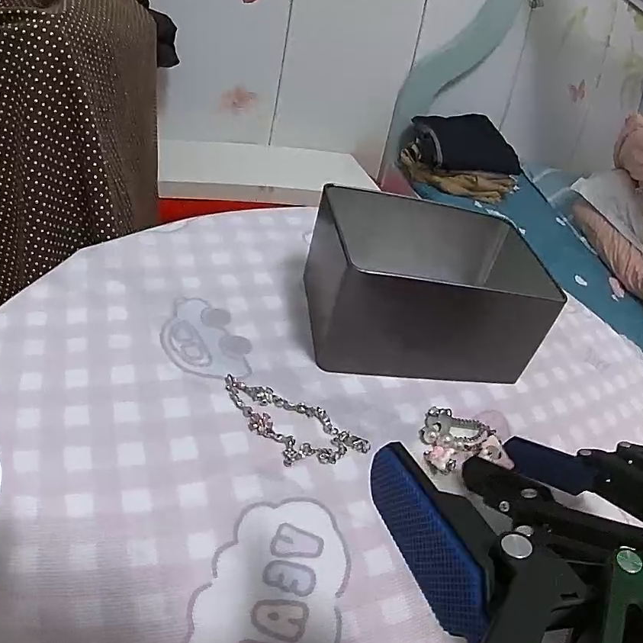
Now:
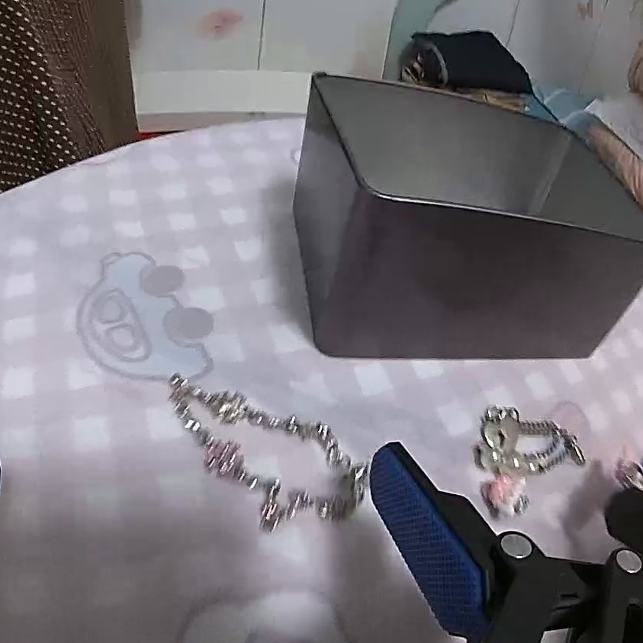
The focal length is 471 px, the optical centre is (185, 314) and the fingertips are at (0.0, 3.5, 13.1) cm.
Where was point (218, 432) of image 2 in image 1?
[256, 408]
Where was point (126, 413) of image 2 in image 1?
[198, 396]
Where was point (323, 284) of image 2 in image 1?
[323, 327]
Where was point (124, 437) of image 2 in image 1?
[198, 409]
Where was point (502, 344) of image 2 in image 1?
[444, 370]
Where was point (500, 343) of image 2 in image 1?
[443, 370]
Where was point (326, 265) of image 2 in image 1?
[324, 314]
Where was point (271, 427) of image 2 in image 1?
[288, 408]
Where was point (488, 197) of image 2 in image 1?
[445, 271]
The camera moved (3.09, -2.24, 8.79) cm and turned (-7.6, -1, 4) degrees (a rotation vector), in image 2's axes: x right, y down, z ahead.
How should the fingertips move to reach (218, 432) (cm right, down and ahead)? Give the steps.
Match in image 1: (256, 408)
Lens distortion: small
With the camera's turn undone = (256, 408) rotated by (7.6, 1, -4) degrees = (267, 339)
Disparity in y = 339 - 432 = -93 px
Pixels from centre = 339 - 314 = 25 px
Depth = (focal length * move down - pixels from centre * move ahead) / disparity = (471 * (-2.24) - 25 * 8.79) / (-93) = (-1055.04 - 219.75) / (-93) = -1274.79 / (-93) = 13.7 cm
Right of the camera = (x - centre x) * depth / focal length = (218 - 185) * 13.7 / 471 = 1.0 cm
Down from the camera = (y - centre y) * depth / focal length = (432 - 314) * 13.7 / 471 = 3.4 cm
Offset = (right, down, depth) - fingertips = (1.0, 3.4, 13.7) - (0.0, 3.5, 13.1) = (1.0, -0.1, 0.6) cm
Is that point where the fingertips would close? maybe
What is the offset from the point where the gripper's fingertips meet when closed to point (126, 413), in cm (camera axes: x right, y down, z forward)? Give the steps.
Match in image 1: (198, 396)
Lens distortion: small
With the camera's turn undone = (198, 396) rotated by (7.6, 1, -4) degrees = (209, 331)
Disparity in x = 209 - 126 = 83 px
Pixels from centre = 209 - 185 = 24 px
Depth = (focal length * move right - pixels from centre * move ahead) / disparity = (471 * 3.09 - 24 * 8.79) / 83 = (1455.39 - 210.96) / 83 = 1244.43 / 83 = 15.0 cm
Right of the camera = (x - centre x) * depth / focal length = (126 - 185) * 15.0 / 471 = -1.9 cm
Down from the camera = (y - centre y) * depth / focal length = (413 - 314) * 15.0 / 471 = 3.2 cm
Offset = (right, down, depth) - fingertips = (-1.9, 3.2, 15.0) - (0.0, 3.5, 13.1) = (-1.9, -0.3, 1.9) cm
Is that point where the fingertips would close? no
